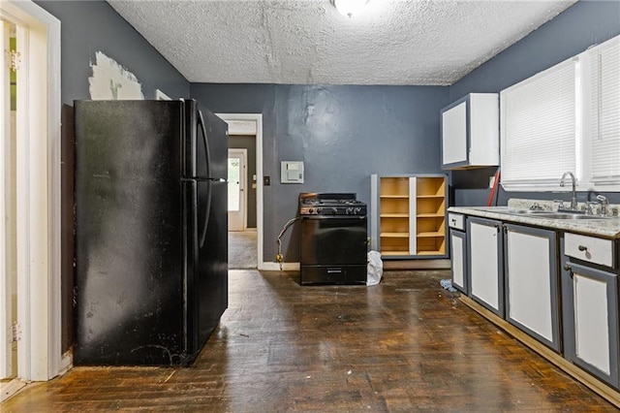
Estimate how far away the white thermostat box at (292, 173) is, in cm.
450.4
